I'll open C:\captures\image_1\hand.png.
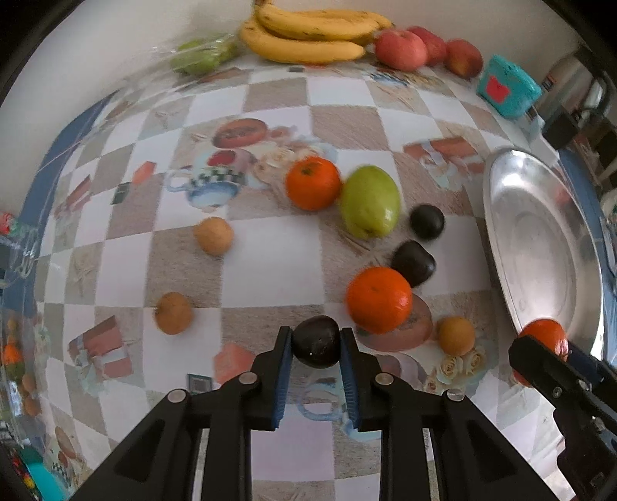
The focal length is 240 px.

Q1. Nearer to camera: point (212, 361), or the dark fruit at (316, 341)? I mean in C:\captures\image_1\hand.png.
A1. the dark fruit at (316, 341)

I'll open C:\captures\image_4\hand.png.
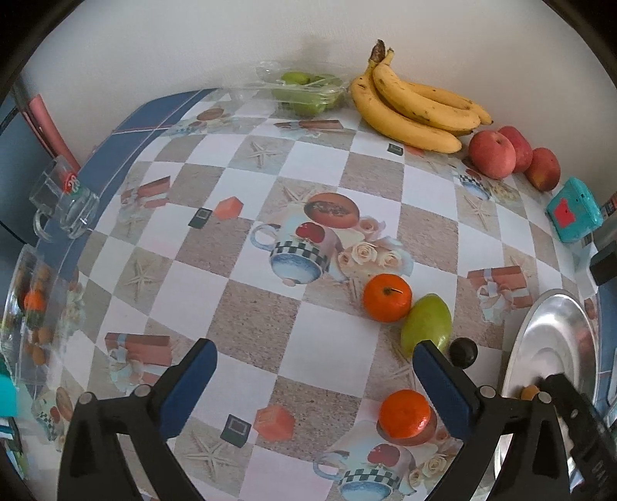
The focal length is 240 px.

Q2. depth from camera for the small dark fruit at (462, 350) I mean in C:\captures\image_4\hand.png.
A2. ~152 mm

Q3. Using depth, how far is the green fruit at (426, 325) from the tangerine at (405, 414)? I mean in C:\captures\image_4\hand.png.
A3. ~62 mm

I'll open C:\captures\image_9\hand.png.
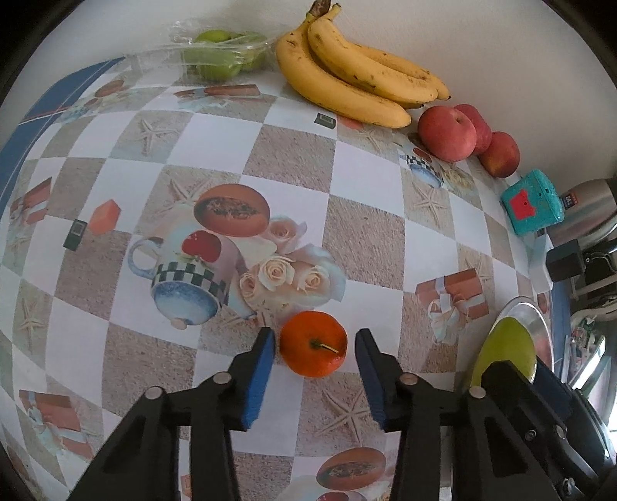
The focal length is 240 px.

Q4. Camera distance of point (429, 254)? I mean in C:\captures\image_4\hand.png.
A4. ~202 mm

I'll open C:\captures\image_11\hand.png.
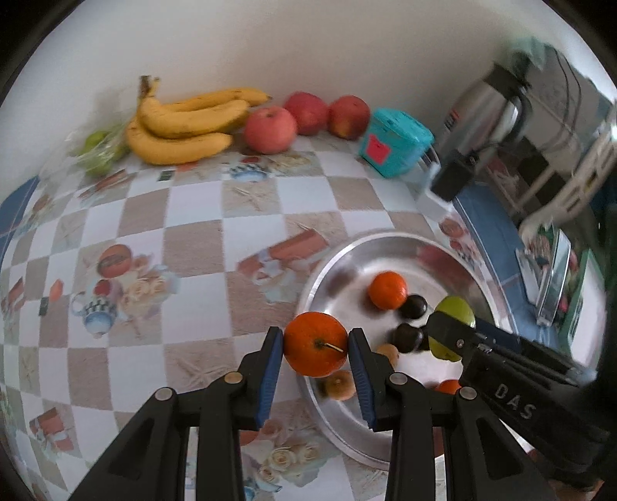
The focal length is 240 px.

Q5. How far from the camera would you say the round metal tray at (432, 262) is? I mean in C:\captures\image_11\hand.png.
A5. ~248 mm

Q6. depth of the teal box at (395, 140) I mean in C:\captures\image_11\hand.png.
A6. ~269 mm

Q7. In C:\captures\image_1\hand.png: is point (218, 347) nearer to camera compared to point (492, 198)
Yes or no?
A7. yes

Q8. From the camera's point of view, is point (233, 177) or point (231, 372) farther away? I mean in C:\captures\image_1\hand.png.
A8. point (233, 177)

